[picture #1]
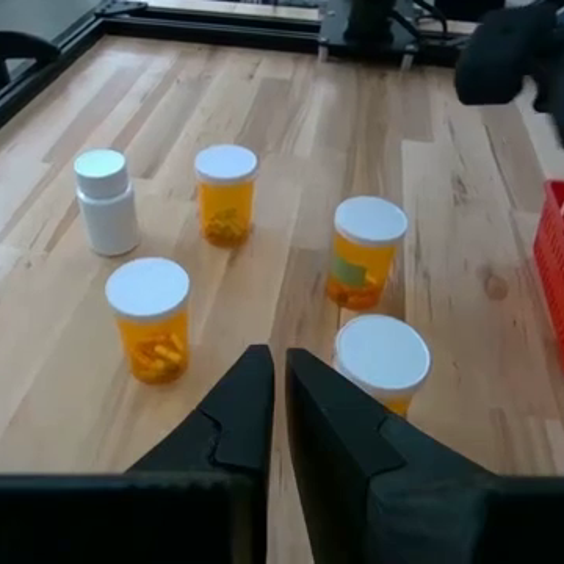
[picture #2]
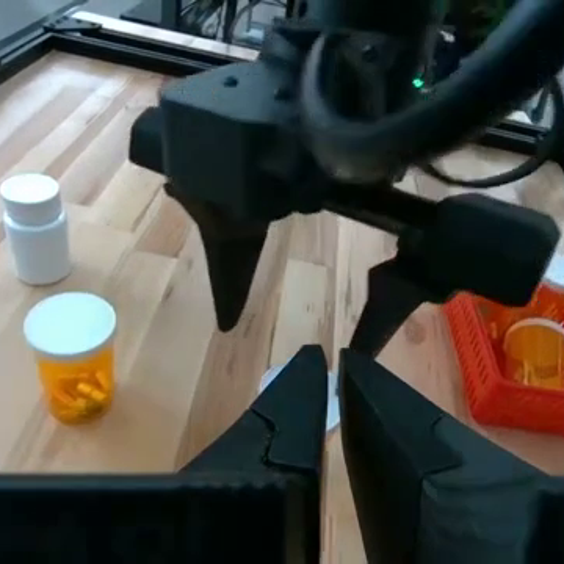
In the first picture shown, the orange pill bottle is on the left.
